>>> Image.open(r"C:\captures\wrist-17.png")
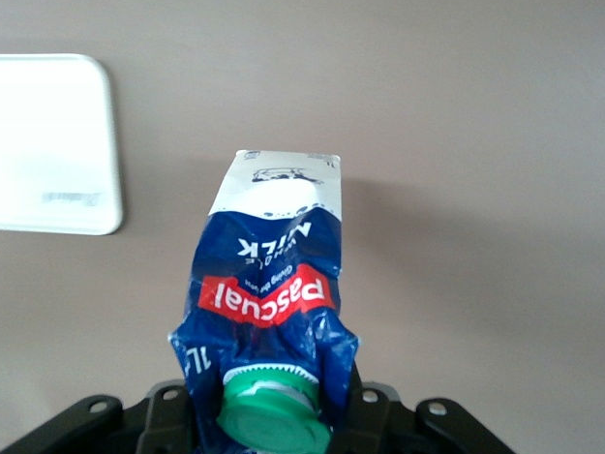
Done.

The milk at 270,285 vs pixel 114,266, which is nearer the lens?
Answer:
the milk at 270,285
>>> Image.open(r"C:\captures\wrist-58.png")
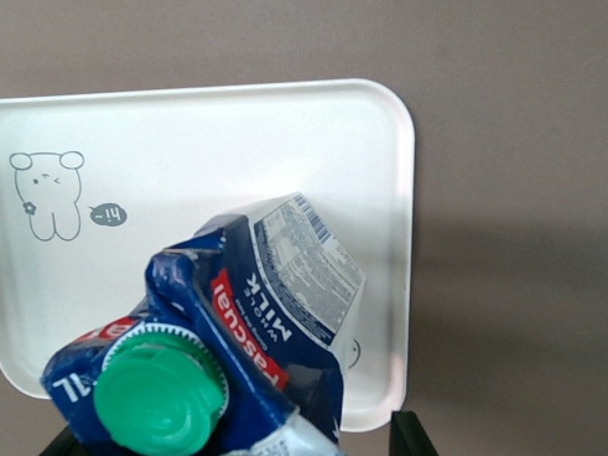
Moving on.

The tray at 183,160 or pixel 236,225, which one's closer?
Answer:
pixel 236,225
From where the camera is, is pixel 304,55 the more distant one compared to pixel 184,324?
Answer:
yes
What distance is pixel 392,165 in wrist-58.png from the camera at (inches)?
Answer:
11.3 inches
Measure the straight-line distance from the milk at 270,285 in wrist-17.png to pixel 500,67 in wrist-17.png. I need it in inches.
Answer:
15.2 inches
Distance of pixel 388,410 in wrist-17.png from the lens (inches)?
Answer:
4.4 inches
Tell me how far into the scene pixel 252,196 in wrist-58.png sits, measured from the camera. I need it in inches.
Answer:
12.1 inches
